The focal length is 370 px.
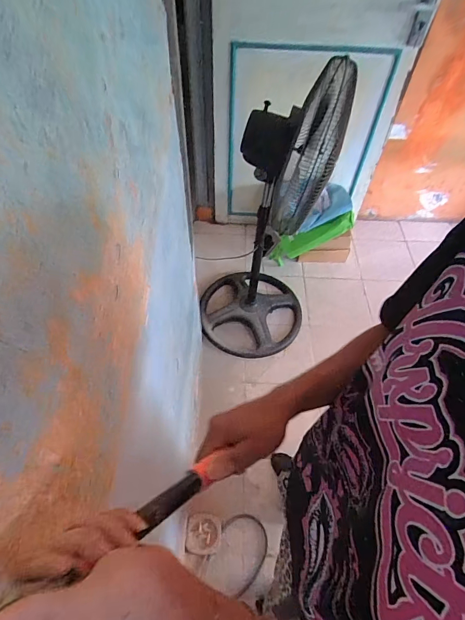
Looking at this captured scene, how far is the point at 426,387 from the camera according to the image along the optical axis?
25.8 cm

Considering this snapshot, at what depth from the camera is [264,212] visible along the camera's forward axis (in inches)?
50.05

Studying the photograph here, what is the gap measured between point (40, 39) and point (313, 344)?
1.526 metres

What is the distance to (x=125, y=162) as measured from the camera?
44.5cm

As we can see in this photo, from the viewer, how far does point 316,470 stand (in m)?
0.462

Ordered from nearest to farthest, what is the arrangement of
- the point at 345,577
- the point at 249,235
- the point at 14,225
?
the point at 14,225, the point at 345,577, the point at 249,235

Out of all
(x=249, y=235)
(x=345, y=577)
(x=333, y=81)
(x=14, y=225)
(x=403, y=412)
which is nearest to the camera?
(x=14, y=225)

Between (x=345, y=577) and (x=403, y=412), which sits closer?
(x=403, y=412)

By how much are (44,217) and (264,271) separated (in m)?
1.694

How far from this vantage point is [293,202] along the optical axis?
1.278 metres

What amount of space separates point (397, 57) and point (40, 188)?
1.626 m

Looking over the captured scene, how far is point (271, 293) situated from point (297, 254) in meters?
0.247

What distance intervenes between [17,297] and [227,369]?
1.371m

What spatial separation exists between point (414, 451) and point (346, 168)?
1716mm

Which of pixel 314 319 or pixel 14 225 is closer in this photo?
pixel 14 225

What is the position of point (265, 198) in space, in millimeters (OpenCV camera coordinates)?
(113, -380, 1256)

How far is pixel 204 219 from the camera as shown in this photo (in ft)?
6.806

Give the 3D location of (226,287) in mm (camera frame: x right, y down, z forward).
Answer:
(-30, -112, 1815)

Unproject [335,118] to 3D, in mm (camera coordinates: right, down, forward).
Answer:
(304, -565, 1084)

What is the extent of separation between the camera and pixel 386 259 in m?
1.935

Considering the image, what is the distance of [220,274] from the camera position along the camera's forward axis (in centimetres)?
185.5

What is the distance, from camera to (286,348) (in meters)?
1.631

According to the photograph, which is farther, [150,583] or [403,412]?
[403,412]
